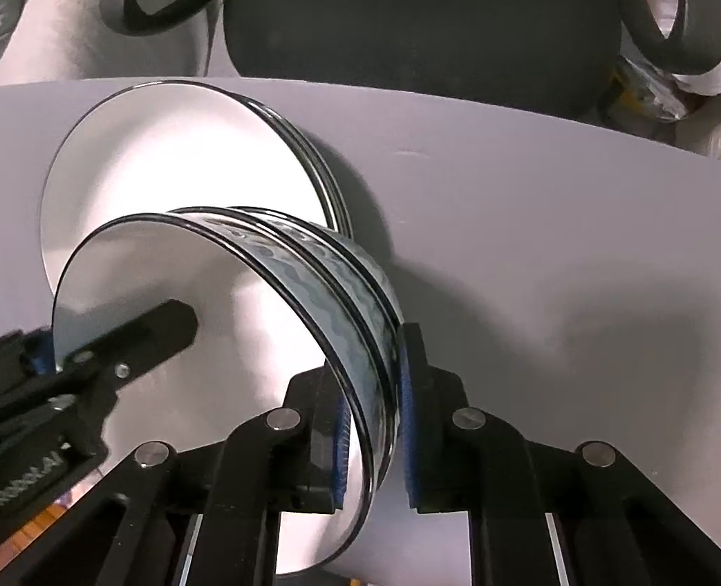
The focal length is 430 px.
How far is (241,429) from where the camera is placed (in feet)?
0.262

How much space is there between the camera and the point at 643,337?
0.199m

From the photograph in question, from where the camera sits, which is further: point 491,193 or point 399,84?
point 399,84

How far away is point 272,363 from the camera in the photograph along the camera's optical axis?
0.529 ft

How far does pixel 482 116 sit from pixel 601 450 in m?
0.171

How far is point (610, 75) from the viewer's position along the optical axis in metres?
0.345

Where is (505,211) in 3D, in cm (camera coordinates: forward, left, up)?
(20.2, -7.3, 4.0)

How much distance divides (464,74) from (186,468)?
1.405ft

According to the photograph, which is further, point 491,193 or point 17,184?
point 17,184

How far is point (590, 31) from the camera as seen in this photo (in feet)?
1.070

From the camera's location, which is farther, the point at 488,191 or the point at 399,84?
the point at 399,84

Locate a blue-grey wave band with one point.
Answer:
(314, 281)

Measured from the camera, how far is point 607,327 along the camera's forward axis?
204 millimetres

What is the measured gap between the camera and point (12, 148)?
0.300 metres

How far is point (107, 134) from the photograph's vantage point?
0.193m

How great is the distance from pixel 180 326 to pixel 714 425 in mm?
312

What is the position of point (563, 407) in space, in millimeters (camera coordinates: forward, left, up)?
(225, -118, -71)

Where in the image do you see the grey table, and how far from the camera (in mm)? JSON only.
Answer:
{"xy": [596, 267], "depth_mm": 197}

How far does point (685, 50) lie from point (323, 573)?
0.509m
